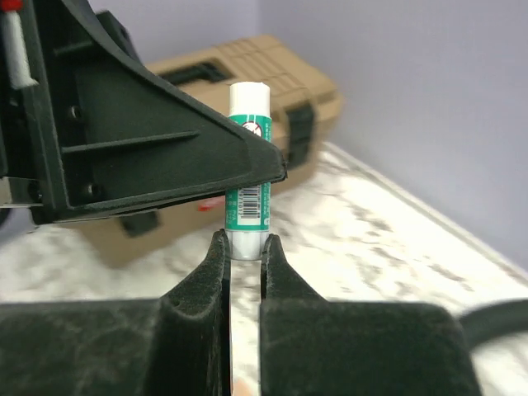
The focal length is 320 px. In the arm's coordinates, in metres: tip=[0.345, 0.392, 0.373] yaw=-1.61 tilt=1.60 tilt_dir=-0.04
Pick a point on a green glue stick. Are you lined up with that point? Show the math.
Green glue stick: at (246, 204)
Where the gripper would land, going straight down: (253, 242)
Error right in the picture ≈ -0.003 m
Error up in the picture ≈ 0.003 m
Picture right, in the arm's axes = (cos(yaw), sin(yaw)) = (cos(-1.61), sin(-1.61)) = (-0.039, -0.999)
Picture up, in the arm's axes = (-sin(yaw), cos(yaw)) = (0.999, -0.039)
Move = error right × picture right + error up × picture up = -0.003 × (-0.039, -0.999) + 0.003 × (0.999, -0.039) = (0.003, 0.003) m
Goal = tip + move = (0.345, 0.392) + (0.003, 0.003) = (0.348, 0.395) m
Distance to move = √(0.003² + 0.003²) = 0.004 m
Lined up (within 0.02 m)? 0.004 < 0.02, so yes
